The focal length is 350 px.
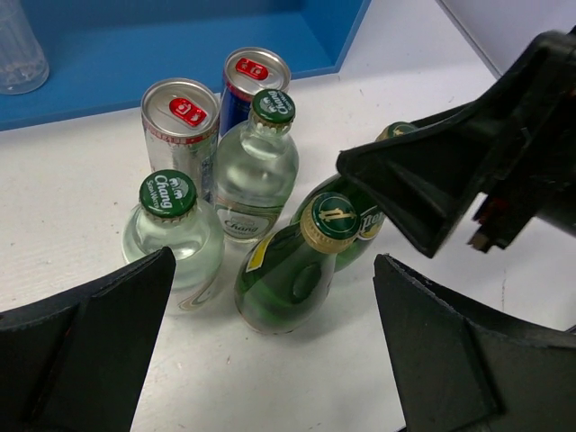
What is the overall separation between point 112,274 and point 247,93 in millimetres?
185

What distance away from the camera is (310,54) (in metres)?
0.478

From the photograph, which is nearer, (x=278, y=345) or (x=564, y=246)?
(x=278, y=345)

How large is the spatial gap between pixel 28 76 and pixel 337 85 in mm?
353

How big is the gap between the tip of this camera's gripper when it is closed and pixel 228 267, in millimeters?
193

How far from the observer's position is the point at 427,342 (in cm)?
9.3

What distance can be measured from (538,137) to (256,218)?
19.0 centimetres

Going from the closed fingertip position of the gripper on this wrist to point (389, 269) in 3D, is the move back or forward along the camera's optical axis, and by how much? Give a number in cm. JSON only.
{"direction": "back", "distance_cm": 2.0}

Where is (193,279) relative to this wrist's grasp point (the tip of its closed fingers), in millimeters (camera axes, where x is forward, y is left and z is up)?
(71, 52, -21)

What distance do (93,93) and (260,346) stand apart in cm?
31.2

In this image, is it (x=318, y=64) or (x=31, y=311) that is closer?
(x=31, y=311)

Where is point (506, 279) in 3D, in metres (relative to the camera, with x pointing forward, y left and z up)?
(0.409, -0.258, -0.072)

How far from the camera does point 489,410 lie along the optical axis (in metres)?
0.066

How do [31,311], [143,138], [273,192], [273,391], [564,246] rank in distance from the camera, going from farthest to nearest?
[564,246], [143,138], [273,391], [273,192], [31,311]

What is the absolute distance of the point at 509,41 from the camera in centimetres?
63.0

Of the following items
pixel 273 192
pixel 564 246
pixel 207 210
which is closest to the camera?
pixel 207 210

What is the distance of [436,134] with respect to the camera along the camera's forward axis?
160mm

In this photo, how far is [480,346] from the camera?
6.8 centimetres

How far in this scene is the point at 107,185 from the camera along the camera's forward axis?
34.0cm

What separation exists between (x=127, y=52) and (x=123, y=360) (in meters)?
0.402

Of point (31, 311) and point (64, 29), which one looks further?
point (64, 29)

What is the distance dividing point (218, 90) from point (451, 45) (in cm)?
42.5

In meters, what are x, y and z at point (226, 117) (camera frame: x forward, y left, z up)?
(0.288, 0.049, 0.083)

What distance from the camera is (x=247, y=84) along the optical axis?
26.2 cm

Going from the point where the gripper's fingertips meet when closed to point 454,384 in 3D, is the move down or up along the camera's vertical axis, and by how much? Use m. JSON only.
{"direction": "down", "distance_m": 0.020}

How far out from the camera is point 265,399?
0.294 metres

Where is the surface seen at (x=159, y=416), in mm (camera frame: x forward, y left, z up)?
(271, 99, -154)
